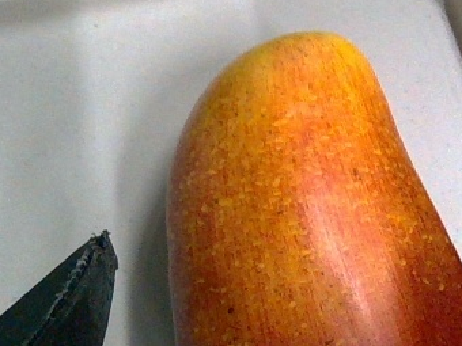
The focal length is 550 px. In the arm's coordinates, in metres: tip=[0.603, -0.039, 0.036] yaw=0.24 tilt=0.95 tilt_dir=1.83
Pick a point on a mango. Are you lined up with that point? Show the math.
Mango: pixel (326, 236)
Going straight down, the gripper lands at: (333, 248)
Gap right in the image ≈ -0.001 m
Gap up in the image ≈ 0.001 m
Image right, in the arm's axes = (cos(yaw), sin(yaw)) = (cos(0.24), sin(0.24)) = (0.971, 0.238)
Image up, in the arm's axes = (-sin(yaw), cos(yaw)) = (-0.238, 0.971)
Move = gap right * image right + gap up * image up = -0.001 * (0.971, 0.238) + 0.001 * (-0.238, 0.971) = (-0.001, 0.001) m
New position = tip + move = (0.603, -0.039) + (-0.001, 0.001) = (0.602, -0.038) m
Length of the move = sqrt((-0.001)^2 + 0.001^2) = 0.001 m
Lined up (within 0.02 m)? 0.001 < 0.02, so yes
